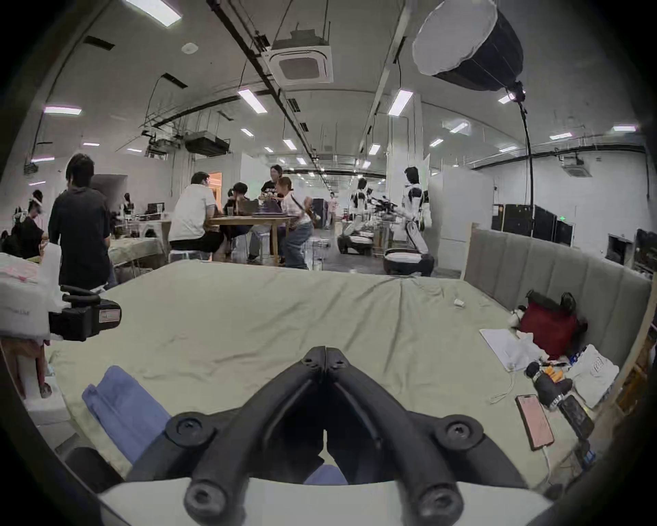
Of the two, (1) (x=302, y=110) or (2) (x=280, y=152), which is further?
(2) (x=280, y=152)

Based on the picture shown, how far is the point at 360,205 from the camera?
3.584 meters

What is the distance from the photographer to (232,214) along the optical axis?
2.356m

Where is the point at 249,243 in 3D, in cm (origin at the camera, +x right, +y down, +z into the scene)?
(-131.7, -33.1, 306.9)

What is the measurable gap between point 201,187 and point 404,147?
568.3 cm

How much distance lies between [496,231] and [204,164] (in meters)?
8.675

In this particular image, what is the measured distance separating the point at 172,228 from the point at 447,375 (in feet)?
7.443

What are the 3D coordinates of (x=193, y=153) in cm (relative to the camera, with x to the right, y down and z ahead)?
(-494.3, -400.9, 523.3)

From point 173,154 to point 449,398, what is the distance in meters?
9.154

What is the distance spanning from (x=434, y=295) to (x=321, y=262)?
241.8 cm

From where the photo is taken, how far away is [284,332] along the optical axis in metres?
0.532

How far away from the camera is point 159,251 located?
1630 mm

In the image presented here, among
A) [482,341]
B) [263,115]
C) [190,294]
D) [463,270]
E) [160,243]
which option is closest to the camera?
[482,341]

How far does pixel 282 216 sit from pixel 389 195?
4.659 m

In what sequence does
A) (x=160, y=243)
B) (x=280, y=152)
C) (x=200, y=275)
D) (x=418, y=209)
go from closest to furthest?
(x=200, y=275), (x=160, y=243), (x=418, y=209), (x=280, y=152)

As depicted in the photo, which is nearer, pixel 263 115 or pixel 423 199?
pixel 423 199

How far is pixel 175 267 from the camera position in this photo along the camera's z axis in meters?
1.002

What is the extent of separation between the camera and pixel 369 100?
4.966 meters

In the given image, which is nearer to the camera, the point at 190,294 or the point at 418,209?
the point at 190,294

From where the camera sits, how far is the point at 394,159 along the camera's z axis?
5.227 meters

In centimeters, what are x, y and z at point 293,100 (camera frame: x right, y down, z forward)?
(-124.4, -578.9, 530.4)

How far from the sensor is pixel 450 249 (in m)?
2.783

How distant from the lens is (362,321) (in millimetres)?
618
